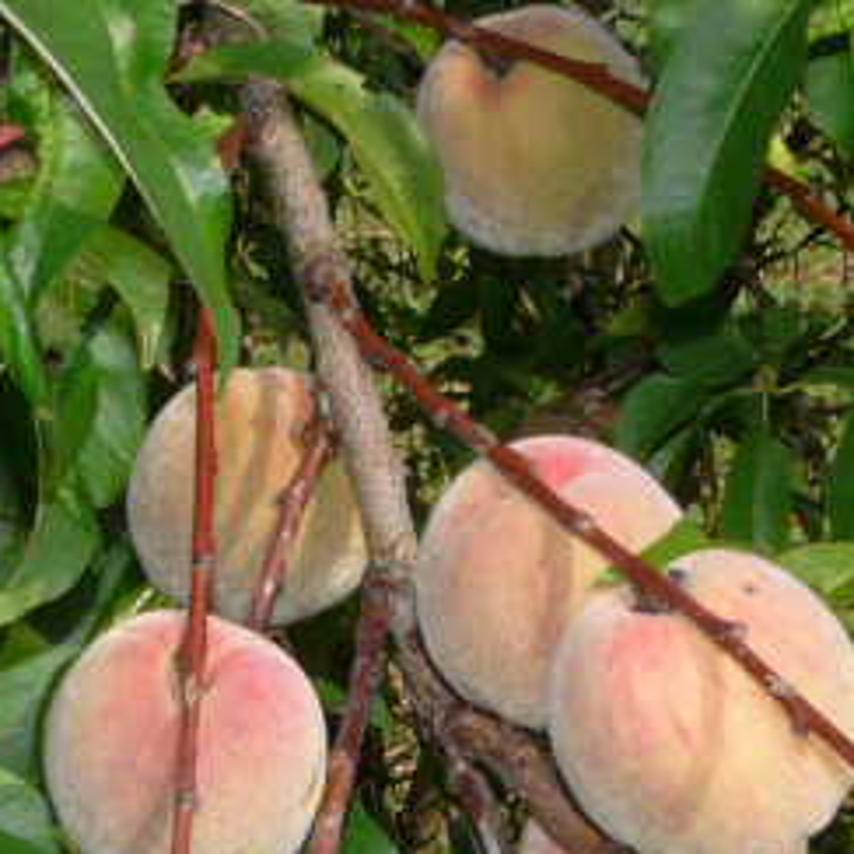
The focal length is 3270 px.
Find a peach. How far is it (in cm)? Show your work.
Location: (705, 719)
Edges: (610, 834), (813, 593)
Span in pixels = √((813 - 610)² + (834 - 593)²) = 315 px
Actual span ≈ 6.8 cm
Depth = focal length × actual span / span in pixels = 3270 × 6.8 / 315 = 70.6 cm
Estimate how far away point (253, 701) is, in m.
0.74
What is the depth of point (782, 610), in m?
0.72
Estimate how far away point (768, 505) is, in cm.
99.9
